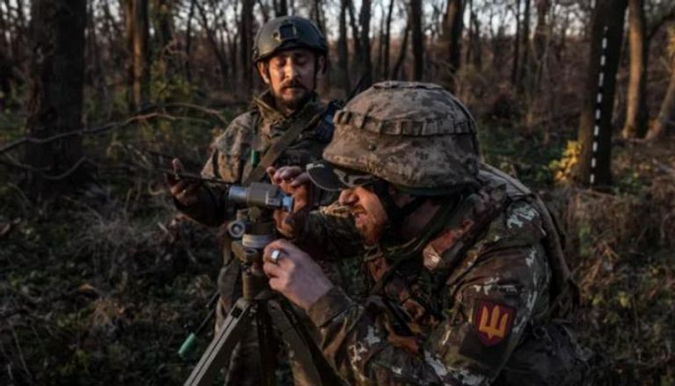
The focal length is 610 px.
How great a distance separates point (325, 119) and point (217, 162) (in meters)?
0.64

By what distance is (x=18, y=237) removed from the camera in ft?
18.2

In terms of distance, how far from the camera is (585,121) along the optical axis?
761 cm

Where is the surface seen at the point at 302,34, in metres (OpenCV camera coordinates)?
(-0.18, -0.81, 3.13)

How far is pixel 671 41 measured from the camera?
1184cm

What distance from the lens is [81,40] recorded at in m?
6.50

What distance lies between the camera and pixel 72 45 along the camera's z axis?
21.0 feet

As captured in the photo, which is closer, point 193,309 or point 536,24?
point 193,309

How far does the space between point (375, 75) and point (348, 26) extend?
205 cm

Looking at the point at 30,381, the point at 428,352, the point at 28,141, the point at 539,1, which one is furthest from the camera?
the point at 539,1

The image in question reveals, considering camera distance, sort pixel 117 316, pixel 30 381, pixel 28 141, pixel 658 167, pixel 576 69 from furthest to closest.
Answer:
pixel 576 69 → pixel 658 167 → pixel 28 141 → pixel 117 316 → pixel 30 381

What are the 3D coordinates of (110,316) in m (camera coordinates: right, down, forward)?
(-1.57, 0.86, 4.23)

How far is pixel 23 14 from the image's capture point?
54.0ft

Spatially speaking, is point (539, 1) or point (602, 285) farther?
point (539, 1)

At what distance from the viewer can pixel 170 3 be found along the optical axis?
1208 centimetres

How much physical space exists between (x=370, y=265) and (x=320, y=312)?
1.77 feet

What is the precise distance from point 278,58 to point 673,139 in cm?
1051

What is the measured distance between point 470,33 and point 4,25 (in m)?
17.1

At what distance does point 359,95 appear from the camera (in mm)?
2070

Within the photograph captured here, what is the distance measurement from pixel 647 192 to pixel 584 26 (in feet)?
61.5

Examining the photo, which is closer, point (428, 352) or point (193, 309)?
point (428, 352)

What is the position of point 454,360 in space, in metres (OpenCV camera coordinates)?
(0.32, 0.45, 1.65)

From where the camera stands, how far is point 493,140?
1216 centimetres
